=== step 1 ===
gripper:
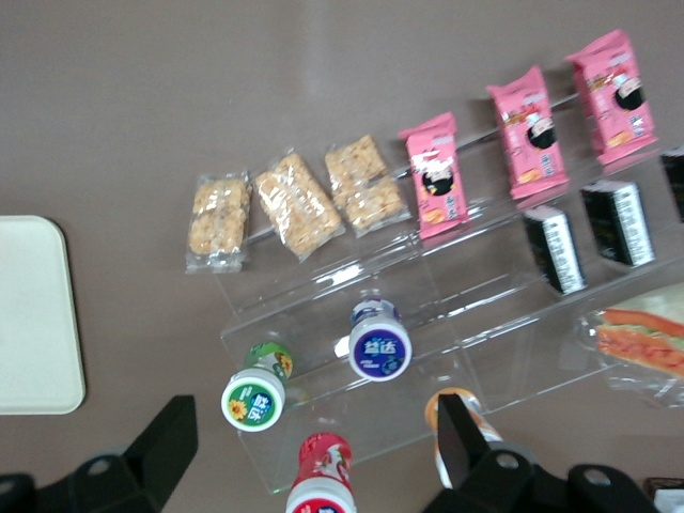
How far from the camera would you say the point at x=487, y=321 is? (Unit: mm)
521 millimetres
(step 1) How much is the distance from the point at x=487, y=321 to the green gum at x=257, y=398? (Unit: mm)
306 millimetres
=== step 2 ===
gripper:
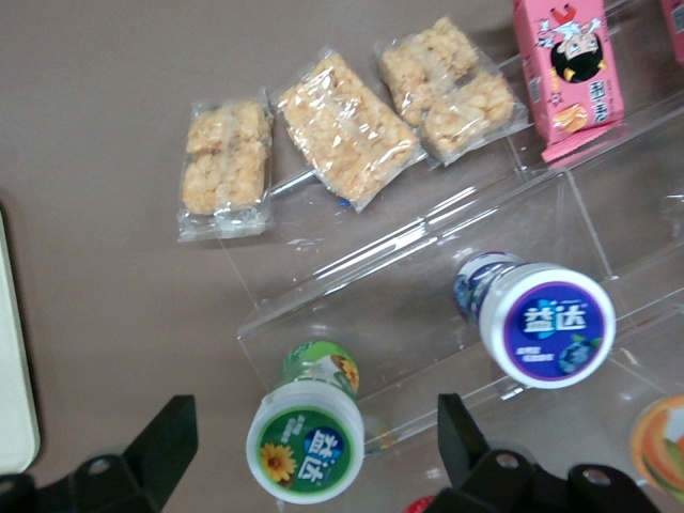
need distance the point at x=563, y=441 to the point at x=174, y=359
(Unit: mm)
304 millimetres
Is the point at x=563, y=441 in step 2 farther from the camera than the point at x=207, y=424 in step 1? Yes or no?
No
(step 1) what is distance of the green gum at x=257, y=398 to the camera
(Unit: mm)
362 millimetres
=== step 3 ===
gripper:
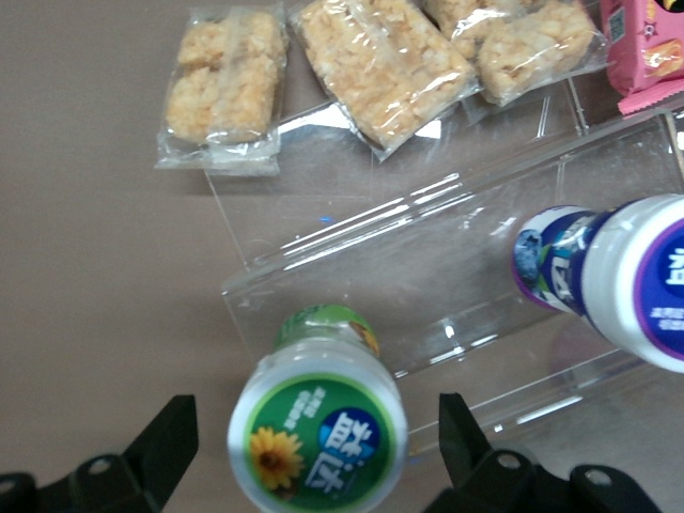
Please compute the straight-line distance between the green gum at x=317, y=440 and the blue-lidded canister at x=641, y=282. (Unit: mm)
105 millimetres
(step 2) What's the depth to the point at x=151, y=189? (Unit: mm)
348 millimetres
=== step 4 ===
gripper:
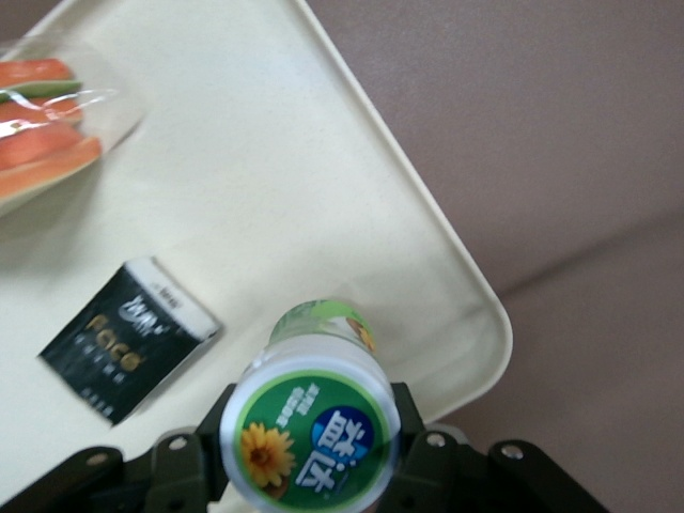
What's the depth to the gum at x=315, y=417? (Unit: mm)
118 millimetres
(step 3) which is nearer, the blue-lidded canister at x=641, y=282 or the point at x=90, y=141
The blue-lidded canister at x=641, y=282
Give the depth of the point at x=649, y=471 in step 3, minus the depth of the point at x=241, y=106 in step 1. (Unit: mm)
-185 millimetres
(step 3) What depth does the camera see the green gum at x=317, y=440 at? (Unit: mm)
120 millimetres
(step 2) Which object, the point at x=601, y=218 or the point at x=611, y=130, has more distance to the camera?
The point at x=601, y=218
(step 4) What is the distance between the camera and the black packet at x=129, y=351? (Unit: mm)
199 millimetres
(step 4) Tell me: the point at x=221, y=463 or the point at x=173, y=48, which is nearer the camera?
The point at x=221, y=463
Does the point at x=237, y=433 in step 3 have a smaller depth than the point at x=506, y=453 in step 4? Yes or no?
No
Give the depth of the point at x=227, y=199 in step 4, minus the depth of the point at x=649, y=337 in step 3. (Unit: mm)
89 millimetres
